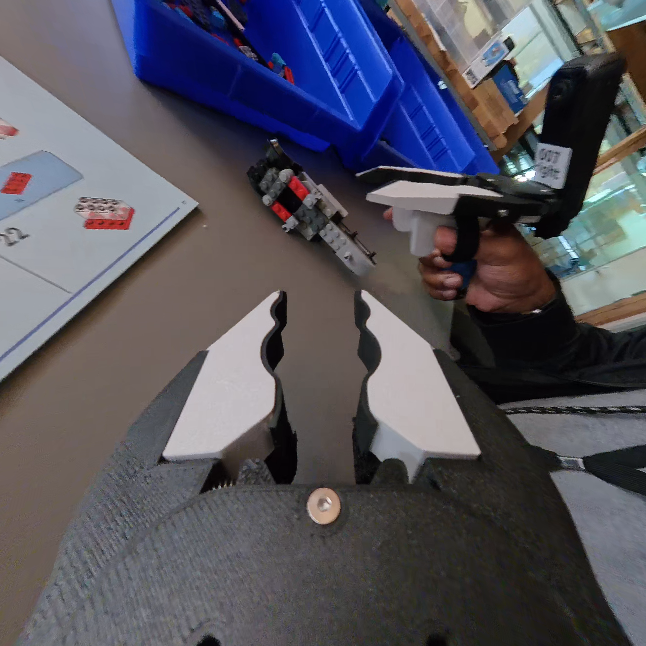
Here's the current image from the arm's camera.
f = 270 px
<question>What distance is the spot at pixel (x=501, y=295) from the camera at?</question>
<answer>269 mm.</answer>
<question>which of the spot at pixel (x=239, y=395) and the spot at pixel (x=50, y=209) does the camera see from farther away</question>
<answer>The spot at pixel (x=50, y=209).</answer>
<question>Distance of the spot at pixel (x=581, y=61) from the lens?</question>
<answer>186 mm.</answer>
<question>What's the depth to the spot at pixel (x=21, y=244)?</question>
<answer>116 mm.</answer>
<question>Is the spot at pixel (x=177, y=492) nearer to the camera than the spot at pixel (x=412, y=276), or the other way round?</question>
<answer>The spot at pixel (x=177, y=492).</answer>
